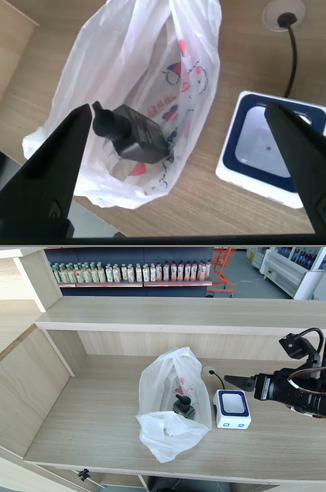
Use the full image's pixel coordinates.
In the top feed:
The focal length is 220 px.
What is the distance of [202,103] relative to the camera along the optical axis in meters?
0.299

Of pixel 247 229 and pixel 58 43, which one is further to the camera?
pixel 58 43

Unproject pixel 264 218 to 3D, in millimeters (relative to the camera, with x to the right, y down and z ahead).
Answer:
(130, 123, 285)

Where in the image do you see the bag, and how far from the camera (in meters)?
[145, 75], 0.406 meters

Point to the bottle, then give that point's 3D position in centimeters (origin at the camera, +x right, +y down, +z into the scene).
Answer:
(134, 133), at (-3.6, 1.4, 27.5)

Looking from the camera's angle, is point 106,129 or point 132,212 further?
point 132,212

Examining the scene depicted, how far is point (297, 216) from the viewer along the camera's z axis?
273 mm

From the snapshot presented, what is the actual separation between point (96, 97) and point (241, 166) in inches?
10.01

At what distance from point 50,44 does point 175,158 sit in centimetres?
46.5

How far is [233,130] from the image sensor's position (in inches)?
10.50

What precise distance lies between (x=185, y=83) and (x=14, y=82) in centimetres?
47.6

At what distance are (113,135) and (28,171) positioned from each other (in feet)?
0.590

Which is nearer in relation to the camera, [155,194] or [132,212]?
[155,194]

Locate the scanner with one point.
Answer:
(276, 153)

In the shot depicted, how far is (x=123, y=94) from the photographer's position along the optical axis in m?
0.397

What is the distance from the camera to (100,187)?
0.791 ft

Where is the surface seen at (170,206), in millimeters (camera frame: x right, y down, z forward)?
(12, 126, 334)

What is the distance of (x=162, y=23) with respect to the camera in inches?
15.20

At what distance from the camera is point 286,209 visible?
27.9 centimetres

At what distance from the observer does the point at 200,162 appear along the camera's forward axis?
33.7cm
